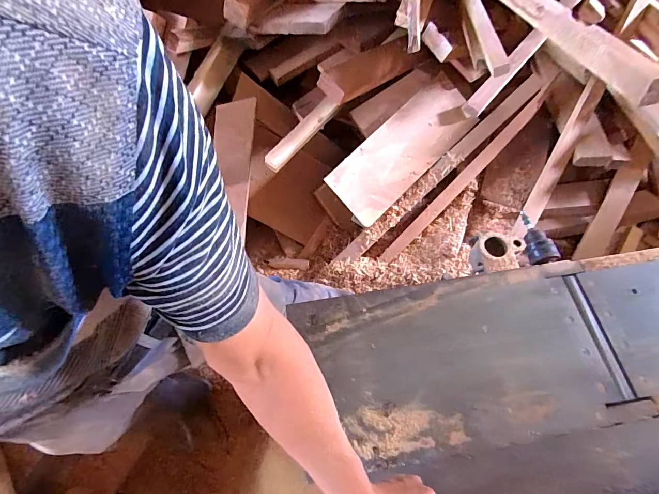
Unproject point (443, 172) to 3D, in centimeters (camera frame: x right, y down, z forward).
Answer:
(37.8, -24.7, 119.2)

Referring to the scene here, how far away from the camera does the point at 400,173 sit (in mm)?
1179

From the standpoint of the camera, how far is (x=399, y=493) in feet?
1.403

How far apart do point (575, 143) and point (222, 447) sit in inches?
56.72

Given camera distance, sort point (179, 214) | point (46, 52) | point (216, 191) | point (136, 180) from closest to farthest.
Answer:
point (46, 52) → point (136, 180) → point (179, 214) → point (216, 191)

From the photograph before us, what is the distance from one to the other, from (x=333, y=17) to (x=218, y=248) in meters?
1.105

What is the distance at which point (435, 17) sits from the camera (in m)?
1.094

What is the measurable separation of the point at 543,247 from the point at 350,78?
672 millimetres

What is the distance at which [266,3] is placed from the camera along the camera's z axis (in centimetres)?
113.8

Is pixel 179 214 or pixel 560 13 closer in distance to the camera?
pixel 179 214

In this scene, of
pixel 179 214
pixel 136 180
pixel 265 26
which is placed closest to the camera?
pixel 136 180

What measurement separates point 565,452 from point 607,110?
4.077 feet

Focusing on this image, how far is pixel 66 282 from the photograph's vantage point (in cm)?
19.2

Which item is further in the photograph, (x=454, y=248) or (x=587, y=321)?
(x=454, y=248)

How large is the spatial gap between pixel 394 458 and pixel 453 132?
1012 millimetres

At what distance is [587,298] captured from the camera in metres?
0.625

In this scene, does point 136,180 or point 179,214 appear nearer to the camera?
point 136,180

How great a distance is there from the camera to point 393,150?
116.9cm

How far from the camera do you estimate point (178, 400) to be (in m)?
1.117

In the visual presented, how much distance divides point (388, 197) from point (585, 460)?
824mm

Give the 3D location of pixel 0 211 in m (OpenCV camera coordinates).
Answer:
(-0.137, -0.015, 0.151)

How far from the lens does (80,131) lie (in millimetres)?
138

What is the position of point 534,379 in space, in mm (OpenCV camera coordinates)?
(322, 209, 567)
